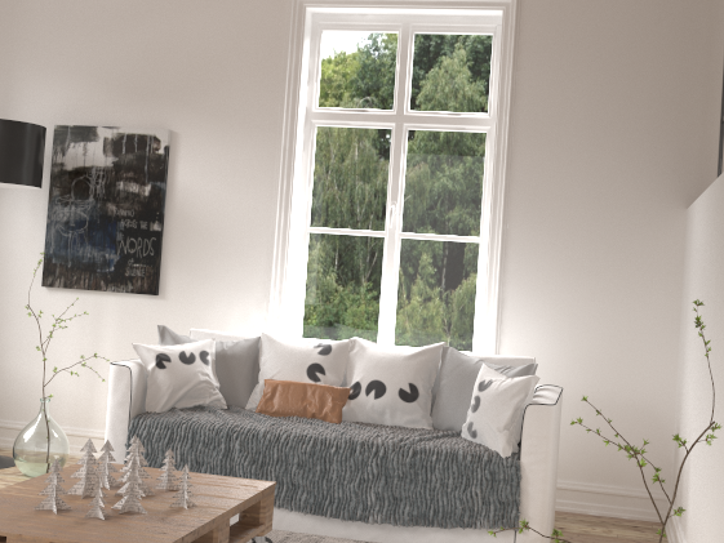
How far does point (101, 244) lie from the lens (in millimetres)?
6262

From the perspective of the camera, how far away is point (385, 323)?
20.1 feet

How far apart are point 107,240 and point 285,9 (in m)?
1.59

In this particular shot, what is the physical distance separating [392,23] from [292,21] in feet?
1.79

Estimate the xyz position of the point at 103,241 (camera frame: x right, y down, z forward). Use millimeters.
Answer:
(-1418, -164, 6257)

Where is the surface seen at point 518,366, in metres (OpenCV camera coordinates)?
(0.68, 0.41, 5.02)

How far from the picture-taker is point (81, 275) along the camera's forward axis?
6282 mm

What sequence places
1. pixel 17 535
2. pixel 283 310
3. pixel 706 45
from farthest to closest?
pixel 283 310, pixel 706 45, pixel 17 535

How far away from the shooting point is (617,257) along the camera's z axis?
5.72 m

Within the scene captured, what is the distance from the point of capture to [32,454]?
5.56 metres

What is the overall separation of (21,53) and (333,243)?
2.09 m

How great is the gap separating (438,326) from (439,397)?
0.98m

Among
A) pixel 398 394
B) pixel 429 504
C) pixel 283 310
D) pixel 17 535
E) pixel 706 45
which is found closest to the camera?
pixel 17 535

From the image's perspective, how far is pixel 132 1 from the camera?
20.6ft

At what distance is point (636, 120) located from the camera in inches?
225

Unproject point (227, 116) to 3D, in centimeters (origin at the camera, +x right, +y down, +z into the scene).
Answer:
(-73, -84, 616)

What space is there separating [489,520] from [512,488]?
0.53 feet

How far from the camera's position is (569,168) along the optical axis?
5774 millimetres

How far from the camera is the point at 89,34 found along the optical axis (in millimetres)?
6336

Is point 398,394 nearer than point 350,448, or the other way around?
point 350,448

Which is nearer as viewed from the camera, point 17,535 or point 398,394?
point 17,535

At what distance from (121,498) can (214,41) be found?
121 inches

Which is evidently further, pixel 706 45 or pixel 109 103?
pixel 109 103
